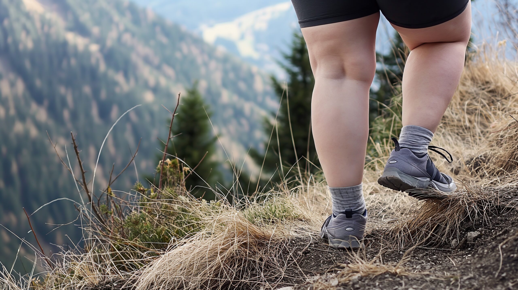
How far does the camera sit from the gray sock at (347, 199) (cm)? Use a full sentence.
The distance between the lens and the gray sock at (347, 199) is 118.1 centimeters.

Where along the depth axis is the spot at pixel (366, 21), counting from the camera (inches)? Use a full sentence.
The camera sees the spot at pixel (366, 21) at a depth of 43.8 inches.

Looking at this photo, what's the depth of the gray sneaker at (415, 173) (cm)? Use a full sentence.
The camera sees the gray sneaker at (415, 173) at a depth of 114.4 centimeters.

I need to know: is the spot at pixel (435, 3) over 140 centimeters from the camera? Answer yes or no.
no

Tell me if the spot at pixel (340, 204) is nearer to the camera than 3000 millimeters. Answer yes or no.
yes

